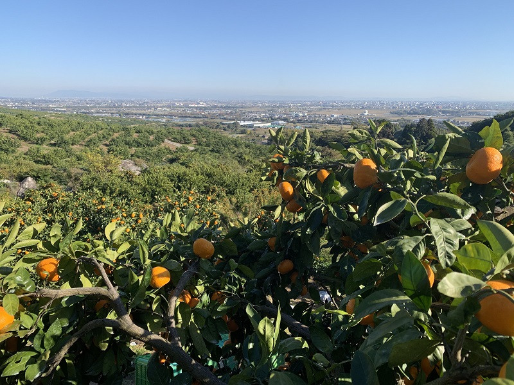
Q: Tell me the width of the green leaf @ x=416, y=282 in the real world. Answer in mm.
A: 46
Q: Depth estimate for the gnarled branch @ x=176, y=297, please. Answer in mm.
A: 1242
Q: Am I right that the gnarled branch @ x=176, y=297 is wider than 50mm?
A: Nope.
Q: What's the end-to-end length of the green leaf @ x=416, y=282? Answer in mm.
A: 108
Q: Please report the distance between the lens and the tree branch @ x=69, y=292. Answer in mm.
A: 1094
